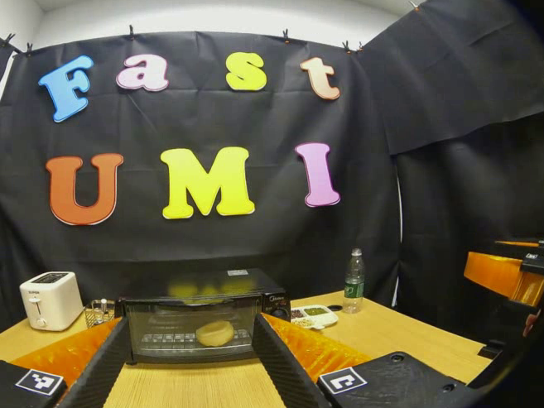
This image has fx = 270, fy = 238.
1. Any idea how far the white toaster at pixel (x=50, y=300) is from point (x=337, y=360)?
73.5cm
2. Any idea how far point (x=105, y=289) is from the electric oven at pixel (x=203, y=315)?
59.1cm
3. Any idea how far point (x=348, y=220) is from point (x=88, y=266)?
111.5cm
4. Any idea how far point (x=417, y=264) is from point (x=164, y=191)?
118.8cm
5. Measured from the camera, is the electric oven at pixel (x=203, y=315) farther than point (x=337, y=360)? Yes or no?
Yes
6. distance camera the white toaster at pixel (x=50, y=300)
46.8cm
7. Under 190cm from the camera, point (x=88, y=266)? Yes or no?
Yes
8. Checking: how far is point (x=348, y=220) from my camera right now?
117.5cm
